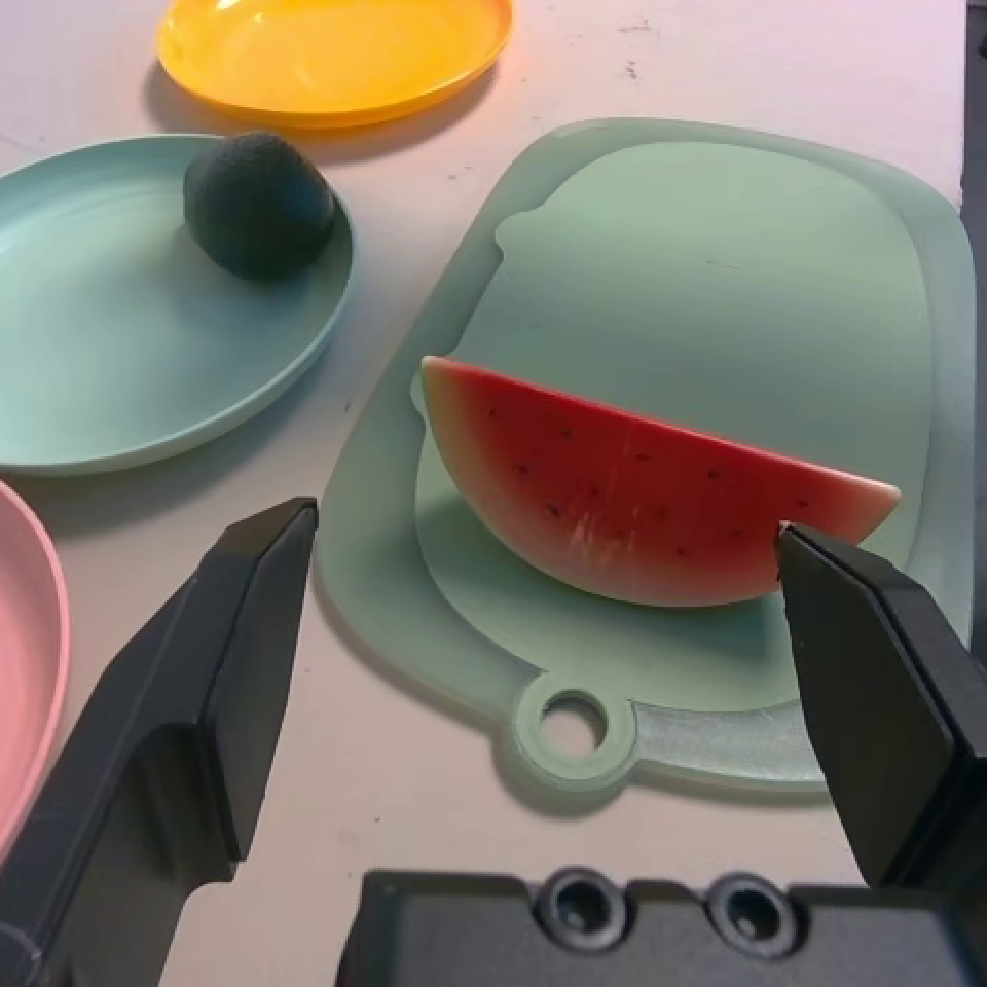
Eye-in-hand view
Width of the small dark green avocado please. Give it in mm. Answer: 61
